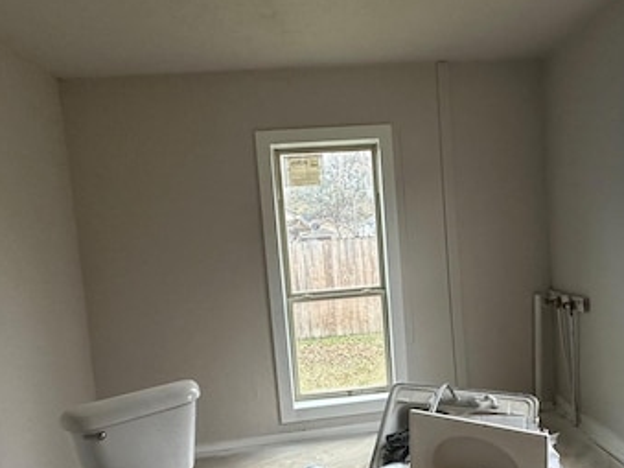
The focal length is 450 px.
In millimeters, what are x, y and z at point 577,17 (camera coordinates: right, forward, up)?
(1337, 2178, 1073)

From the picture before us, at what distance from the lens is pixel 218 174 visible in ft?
9.12

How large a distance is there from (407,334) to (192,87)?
75.8 inches

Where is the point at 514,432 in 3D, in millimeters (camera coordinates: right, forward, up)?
(773, 1567, -753)

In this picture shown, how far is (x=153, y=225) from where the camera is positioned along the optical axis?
9.15 ft

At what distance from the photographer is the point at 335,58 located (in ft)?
8.65

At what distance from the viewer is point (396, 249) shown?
272 centimetres

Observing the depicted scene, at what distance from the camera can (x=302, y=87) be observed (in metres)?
2.78

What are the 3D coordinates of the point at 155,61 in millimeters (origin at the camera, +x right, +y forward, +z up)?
(-790, 2621, 892)

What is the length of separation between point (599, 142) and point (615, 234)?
48cm

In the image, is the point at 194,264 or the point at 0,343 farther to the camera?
the point at 194,264

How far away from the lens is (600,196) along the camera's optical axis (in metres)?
2.13

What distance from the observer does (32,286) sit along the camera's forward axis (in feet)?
7.72

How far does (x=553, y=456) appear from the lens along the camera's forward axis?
5.79 ft

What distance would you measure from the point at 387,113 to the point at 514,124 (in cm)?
80

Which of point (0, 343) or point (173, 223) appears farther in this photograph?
point (173, 223)

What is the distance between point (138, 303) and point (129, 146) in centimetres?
90

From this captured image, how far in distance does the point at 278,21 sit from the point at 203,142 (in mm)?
872

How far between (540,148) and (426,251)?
969 mm

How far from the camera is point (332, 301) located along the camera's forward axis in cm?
282
